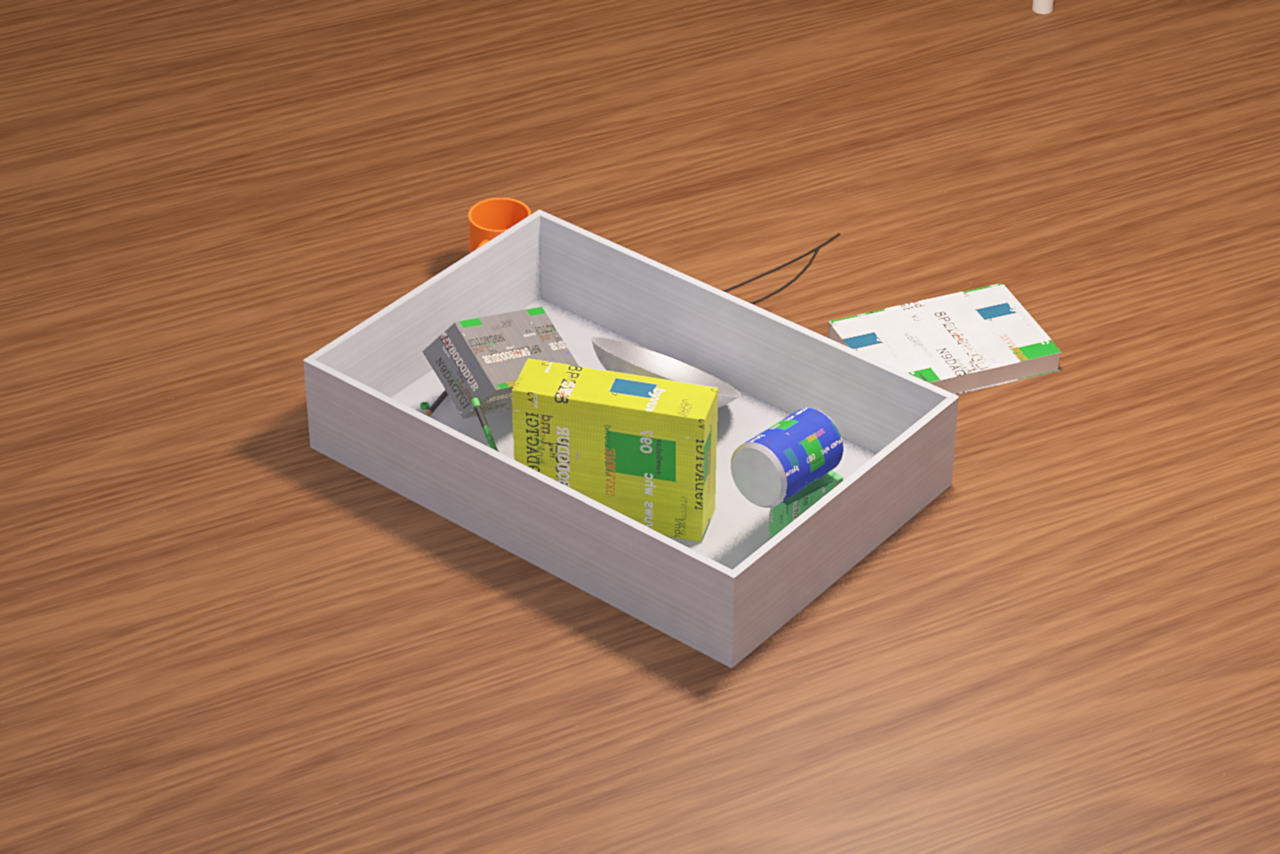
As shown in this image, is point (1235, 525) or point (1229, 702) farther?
point (1235, 525)

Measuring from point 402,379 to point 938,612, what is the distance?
709mm

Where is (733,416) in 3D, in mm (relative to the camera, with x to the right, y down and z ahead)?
(107, -12, 3435)

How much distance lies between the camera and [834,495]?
10.254ft

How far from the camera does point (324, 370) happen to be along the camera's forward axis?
10.842ft

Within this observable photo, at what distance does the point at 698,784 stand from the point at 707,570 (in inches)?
8.85

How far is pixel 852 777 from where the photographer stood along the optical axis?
9.702 ft

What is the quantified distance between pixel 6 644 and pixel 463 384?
1.877 feet

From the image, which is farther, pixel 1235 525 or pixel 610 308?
pixel 610 308

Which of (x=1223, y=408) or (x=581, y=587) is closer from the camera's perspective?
(x=581, y=587)

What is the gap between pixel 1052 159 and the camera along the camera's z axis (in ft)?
12.78

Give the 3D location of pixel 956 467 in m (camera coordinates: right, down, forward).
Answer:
(0.354, 0.045, 3.363)

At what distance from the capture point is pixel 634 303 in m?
3.53

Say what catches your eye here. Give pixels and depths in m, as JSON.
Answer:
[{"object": "can", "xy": [787, 457], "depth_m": 3.136}, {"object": "book", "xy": [954, 340], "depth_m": 3.516}]

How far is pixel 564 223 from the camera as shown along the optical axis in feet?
11.64

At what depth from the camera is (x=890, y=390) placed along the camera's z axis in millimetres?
3319

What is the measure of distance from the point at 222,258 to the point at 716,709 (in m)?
1.02

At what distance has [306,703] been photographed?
9.985ft
